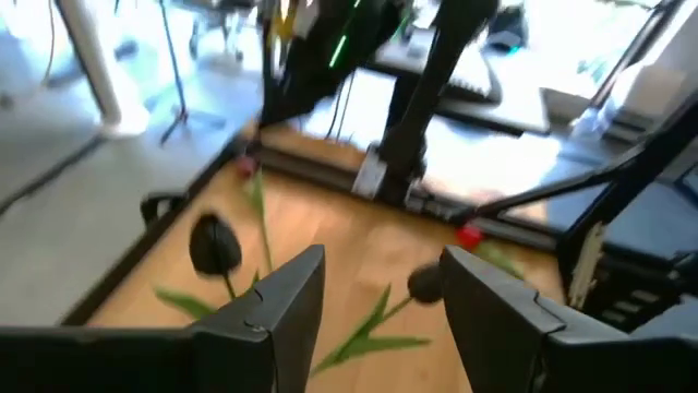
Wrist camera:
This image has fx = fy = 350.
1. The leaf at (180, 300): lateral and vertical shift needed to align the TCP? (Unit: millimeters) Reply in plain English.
Lining up the fingers on the leaf at (180, 300) means moving them 140 mm left and 107 mm down.
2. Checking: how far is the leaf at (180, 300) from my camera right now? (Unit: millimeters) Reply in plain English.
The leaf at (180, 300) sits 266 mm from the camera.
